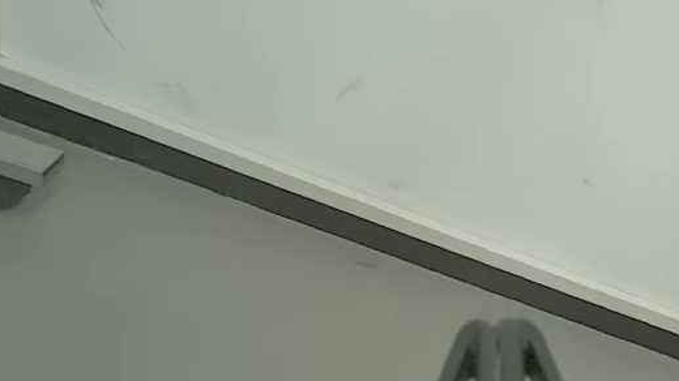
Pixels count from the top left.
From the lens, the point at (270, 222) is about 83.7 cm away.
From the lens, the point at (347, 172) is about 79.5 cm away.
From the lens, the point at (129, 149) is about 85.1 cm away.
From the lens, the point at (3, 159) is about 70.2 cm away.
